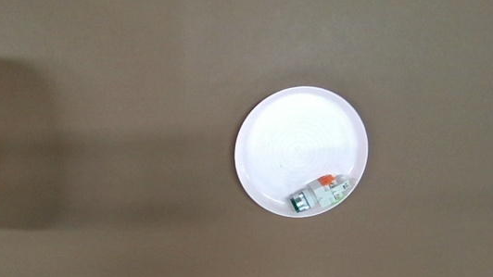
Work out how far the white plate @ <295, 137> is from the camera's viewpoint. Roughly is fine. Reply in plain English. Somewhere near 508 mm.
